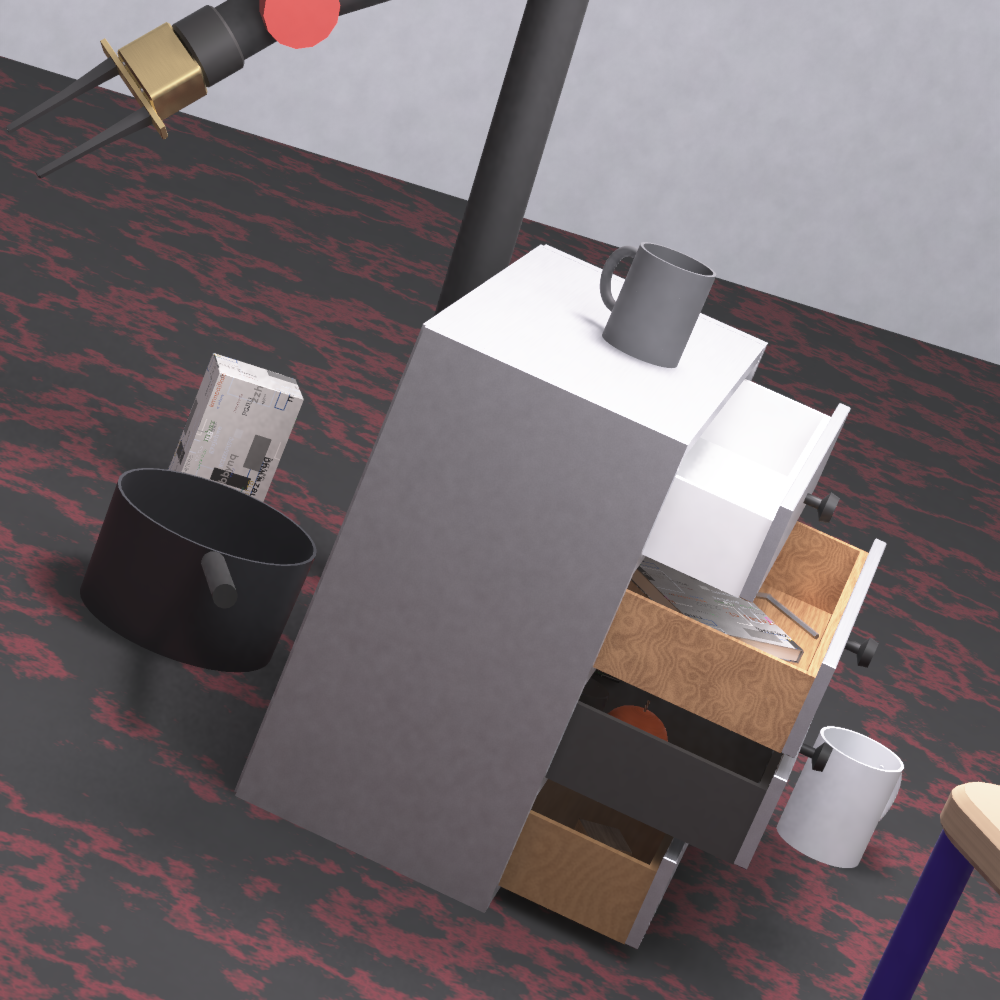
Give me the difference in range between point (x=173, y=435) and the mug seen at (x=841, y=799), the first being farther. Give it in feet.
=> 1.6 feet
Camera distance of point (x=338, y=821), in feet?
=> 8.9 feet
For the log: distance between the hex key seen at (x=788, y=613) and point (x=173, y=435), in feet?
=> 2.9 feet
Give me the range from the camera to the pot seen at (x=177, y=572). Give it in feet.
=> 9.6 feet
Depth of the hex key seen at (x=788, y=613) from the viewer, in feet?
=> 9.8 feet
